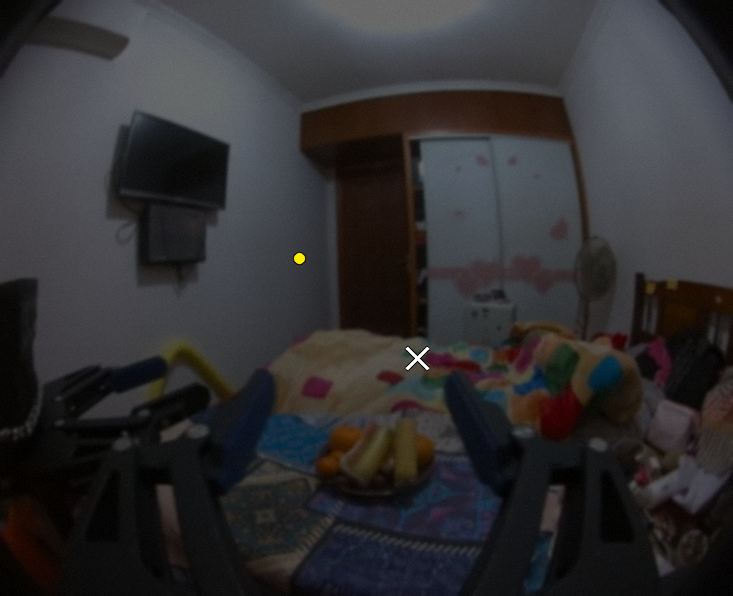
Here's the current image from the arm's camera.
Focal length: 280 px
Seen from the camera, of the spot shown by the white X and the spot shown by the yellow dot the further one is the spot shown by the yellow dot.
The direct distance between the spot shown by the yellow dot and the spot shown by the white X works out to 1.745 meters.
